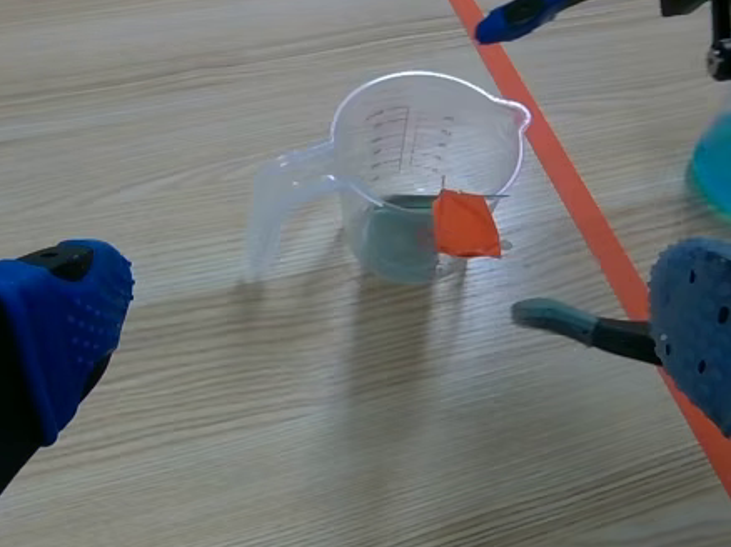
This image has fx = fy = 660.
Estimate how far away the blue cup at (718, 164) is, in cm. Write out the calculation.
Real span ~ 5.9 cm
Opposite edges: (715, 121), (722, 215)
Span in pixels = sqrt((722 - 715)**2 + (215 - 121)**2) = 94 px
Depth = focal length * real span / span in pixels = 660 * 5.9 / 94 = 41.4 cm
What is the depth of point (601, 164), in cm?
42.9
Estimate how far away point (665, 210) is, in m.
0.409
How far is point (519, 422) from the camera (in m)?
0.334
